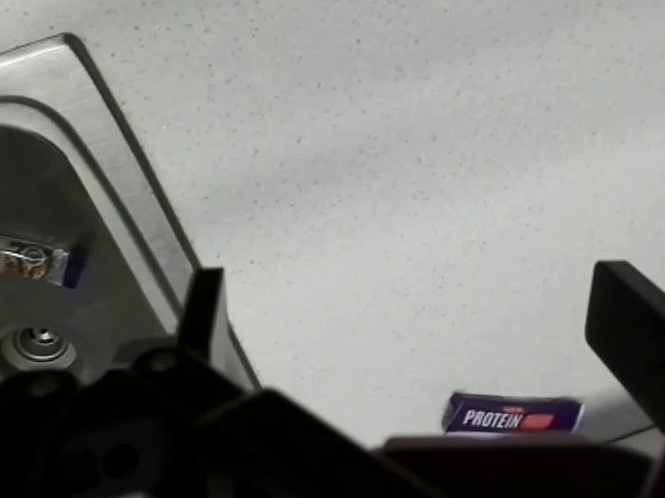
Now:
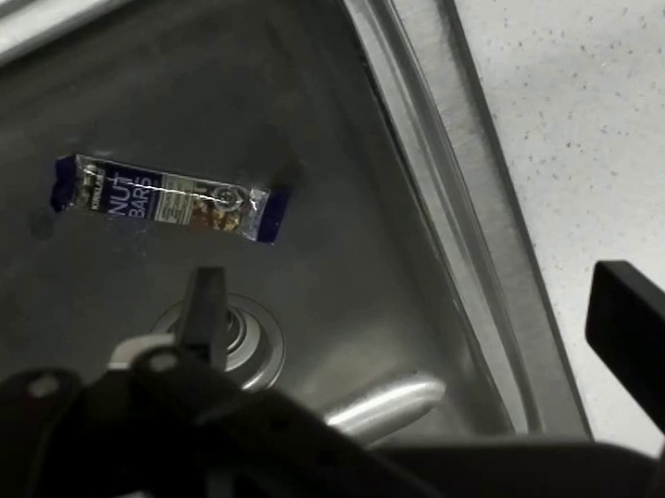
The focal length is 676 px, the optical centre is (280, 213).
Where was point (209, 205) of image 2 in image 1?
[19, 260]
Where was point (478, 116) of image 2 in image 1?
[177, 242]
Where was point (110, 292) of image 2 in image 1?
out of view
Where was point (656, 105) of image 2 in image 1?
[316, 240]
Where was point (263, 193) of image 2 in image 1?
[64, 253]
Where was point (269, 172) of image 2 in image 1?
[72, 235]
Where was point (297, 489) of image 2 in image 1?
on the gripper
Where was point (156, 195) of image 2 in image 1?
out of view
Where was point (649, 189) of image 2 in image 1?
[318, 293]
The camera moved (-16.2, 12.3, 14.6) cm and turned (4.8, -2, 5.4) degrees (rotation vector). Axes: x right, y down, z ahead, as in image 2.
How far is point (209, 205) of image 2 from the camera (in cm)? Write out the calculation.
Match in image 1: (19, 260)
Lens distortion: small
Corrected for the turn = (19, 260) rotated by (-4.8, 2, -5.4) degrees = (51, 340)
Parallax in x = 51 - 209 = -158 px
Pixels from centre = 51 - 280 = -229 px
Depth = (focal length × move right - pixels from centre × move ahead) / parallax = (676 × (-16.2) - (-229) × 14.6) / (-158) = (-10951.2 - (-3343.4)) / (-158) = -7607.8 / (-158) = 48.2 cm
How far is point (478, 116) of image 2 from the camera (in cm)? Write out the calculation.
Match in image 1: (177, 242)
Lens distortion: small
Corrected for the turn = (177, 242) rotated by (-4.8, 2, -5.4) degrees = (206, 307)
Parallax in x = 206 - 478 = -272 px
Pixels from centre = 206 - 280 = -74 px
Depth = (focal length × move right - pixels from centre × move ahead) / parallax = (676 × (-16.2) - (-74) × 14.6) / (-272) = (-10951.2 - (-1080.4)) / (-272) = -9870.8 / (-272) = 36.3 cm
